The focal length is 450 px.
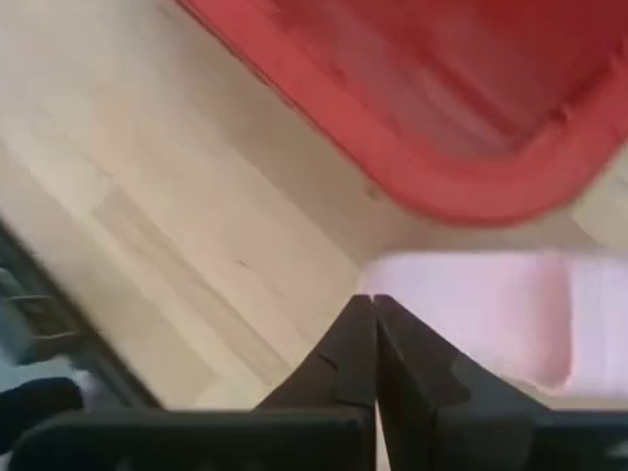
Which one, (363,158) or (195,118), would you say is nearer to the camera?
(363,158)

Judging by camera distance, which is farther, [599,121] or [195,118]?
[195,118]

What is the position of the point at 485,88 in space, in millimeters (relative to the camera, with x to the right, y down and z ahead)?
(143, -123, 363)

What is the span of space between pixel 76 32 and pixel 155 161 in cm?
16.7

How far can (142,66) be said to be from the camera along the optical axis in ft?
1.404

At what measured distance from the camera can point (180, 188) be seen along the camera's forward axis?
400mm

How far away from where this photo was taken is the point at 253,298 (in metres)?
0.373

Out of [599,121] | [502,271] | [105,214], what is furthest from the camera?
[105,214]

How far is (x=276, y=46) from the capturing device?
185 millimetres

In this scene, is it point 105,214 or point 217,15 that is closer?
point 217,15

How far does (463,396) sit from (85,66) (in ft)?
1.591

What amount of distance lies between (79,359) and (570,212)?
42.2 centimetres

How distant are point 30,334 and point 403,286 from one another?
0.304 metres

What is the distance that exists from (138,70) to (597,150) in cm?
40.2

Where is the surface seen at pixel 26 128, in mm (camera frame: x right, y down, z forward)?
(-275, -103, 438)

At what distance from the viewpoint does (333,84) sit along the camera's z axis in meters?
0.178

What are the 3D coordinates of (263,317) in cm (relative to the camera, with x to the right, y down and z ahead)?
(-4.1, 6.8, 36.9)

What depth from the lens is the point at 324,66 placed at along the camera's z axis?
18.5 centimetres

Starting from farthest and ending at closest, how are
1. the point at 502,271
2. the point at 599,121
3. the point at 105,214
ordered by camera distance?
1. the point at 105,214
2. the point at 502,271
3. the point at 599,121

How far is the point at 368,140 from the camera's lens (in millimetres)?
172

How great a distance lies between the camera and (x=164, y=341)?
14.89 inches

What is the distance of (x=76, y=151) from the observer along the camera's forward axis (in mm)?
424

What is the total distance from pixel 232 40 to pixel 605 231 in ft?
1.012
